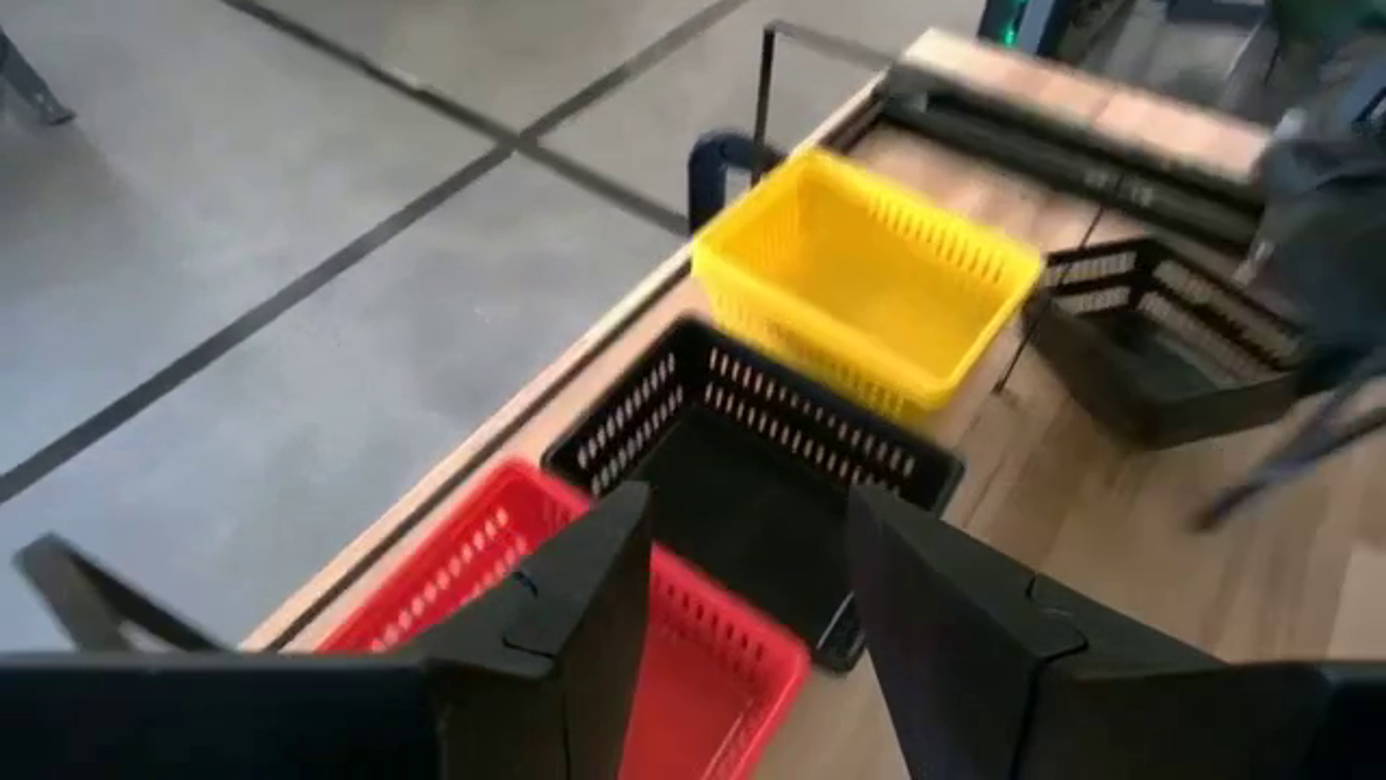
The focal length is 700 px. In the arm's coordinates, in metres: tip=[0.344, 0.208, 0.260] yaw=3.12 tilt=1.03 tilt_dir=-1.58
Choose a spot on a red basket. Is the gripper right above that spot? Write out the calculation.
Red basket: at (724, 664)
Spot straight below the gripper: below the image
Gap right in the image ~ -0.005 m
Gap up in the image ~ 0.052 m
Image right, in the arm's axes = (cos(yaw), sin(yaw)) = (cos(3.12), sin(3.12)) = (-1.000, 0.022)
Image up, in the arm's axes = (-sin(yaw), cos(yaw)) = (-0.022, -1.000)
Move = gap right * image right + gap up * image up = -0.005 * (-1.000, 0.022) + 0.052 * (-0.022, -1.000) = (0.004, -0.052) m
New position = tip + move = (0.344, 0.208) + (0.004, -0.052) = (0.348, 0.156) m
Distance to move = sqrt(0.004**2 + (-0.052)**2) = 0.052 m
Lined up (within 0.02 m)? 0.052 >= 0.02, so no
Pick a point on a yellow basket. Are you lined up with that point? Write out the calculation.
Yellow basket: at (873, 289)
Spot straight below the gripper: below the image
Gap right in the image ~ 0.097 m
Gap up in the image ~ 0.282 m
Image right, in the arm's axes = (cos(yaw), sin(yaw)) = (cos(3.12), sin(3.12)) = (-1.000, 0.022)
Image up, in the arm's axes = (-sin(yaw), cos(yaw)) = (-0.022, -1.000)
Move = gap right * image right + gap up * image up = 0.097 * (-1.000, 0.022) + 0.282 * (-0.022, -1.000) = (-0.103, -0.280) m
New position = tip + move = (0.344, 0.208) + (-0.103, -0.280) = (0.241, -0.072) m
Distance to move = sqrt((-0.103)**2 + (-0.280)**2) = 0.298 m
Lined up (within 0.02 m)? 0.298 >= 0.02, so no
